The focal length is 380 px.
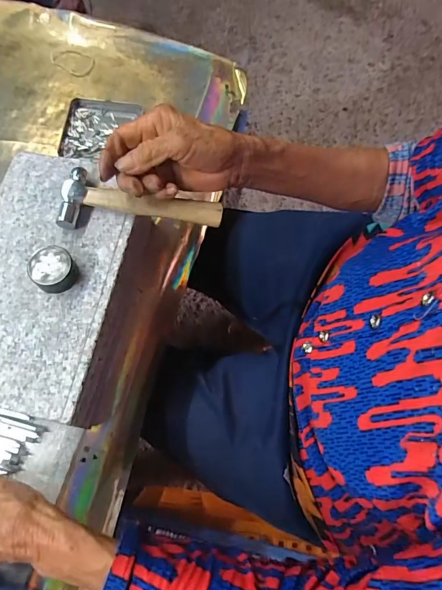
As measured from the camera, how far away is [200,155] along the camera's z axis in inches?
12.03

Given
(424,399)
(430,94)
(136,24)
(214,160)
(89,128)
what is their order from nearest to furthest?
(424,399) → (214,160) → (89,128) → (430,94) → (136,24)

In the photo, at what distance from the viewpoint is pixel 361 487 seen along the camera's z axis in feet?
0.973

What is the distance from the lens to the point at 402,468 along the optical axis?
0.811 ft

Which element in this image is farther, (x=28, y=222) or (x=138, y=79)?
(x=138, y=79)

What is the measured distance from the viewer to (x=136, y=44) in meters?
0.535

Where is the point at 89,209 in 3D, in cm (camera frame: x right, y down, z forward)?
(-12.9, -8.2, 35.4)

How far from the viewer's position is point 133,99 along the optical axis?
0.503 meters

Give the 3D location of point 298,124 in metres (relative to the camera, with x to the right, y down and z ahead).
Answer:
(0.225, -0.524, 1.195)

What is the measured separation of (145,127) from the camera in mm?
317

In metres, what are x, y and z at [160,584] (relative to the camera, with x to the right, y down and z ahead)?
(-0.044, 0.196, 0.252)

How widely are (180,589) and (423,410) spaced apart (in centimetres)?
19.7

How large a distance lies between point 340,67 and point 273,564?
141.4 cm

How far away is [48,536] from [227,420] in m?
0.200

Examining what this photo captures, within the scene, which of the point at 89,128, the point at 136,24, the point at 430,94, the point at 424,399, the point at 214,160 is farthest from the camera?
the point at 136,24

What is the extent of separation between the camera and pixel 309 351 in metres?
0.375

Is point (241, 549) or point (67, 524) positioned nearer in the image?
point (67, 524)

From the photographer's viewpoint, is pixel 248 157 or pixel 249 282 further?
pixel 249 282

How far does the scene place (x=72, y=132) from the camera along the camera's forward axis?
0.484 meters

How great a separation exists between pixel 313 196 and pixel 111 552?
349 millimetres

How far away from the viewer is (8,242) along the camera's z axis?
34.2 cm

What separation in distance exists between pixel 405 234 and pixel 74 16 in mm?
545

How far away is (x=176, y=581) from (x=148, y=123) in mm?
345
